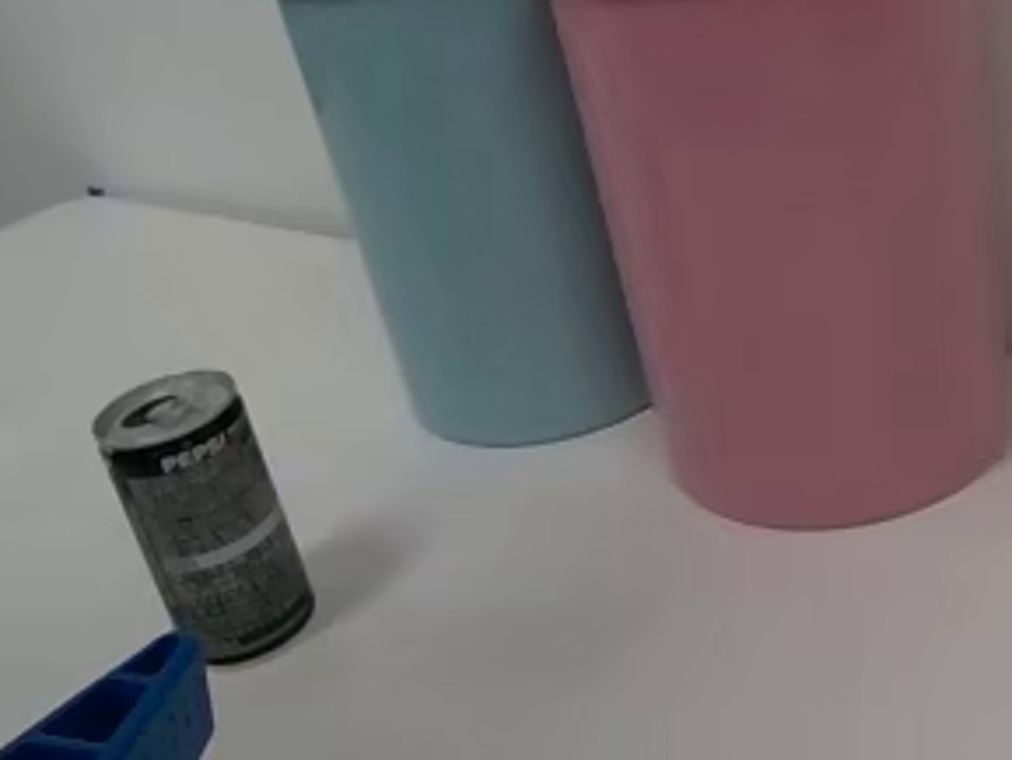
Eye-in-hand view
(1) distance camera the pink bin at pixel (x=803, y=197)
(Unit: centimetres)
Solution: Roughly 47.9 centimetres.
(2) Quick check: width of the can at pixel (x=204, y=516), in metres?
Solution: Roughly 0.052 metres.
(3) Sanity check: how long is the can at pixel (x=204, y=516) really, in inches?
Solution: Roughly 4.5 inches.
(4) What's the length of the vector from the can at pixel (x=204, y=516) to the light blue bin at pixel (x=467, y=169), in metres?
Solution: Roughly 0.175 metres.
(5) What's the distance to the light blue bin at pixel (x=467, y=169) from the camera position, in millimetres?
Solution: Roughly 579 millimetres.
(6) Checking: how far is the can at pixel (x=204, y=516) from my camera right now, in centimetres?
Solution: Roughly 49.8 centimetres.
